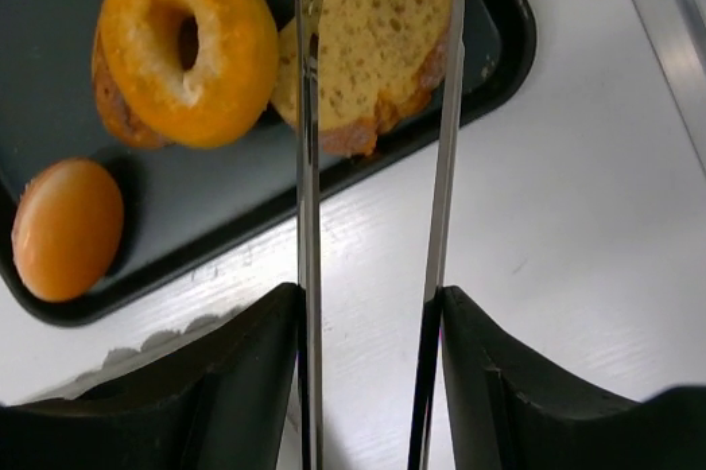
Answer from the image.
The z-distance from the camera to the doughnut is 0.263 m.
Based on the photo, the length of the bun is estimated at 0.086 m.
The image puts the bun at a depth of 0.289 m.
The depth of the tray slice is 0.268 m.
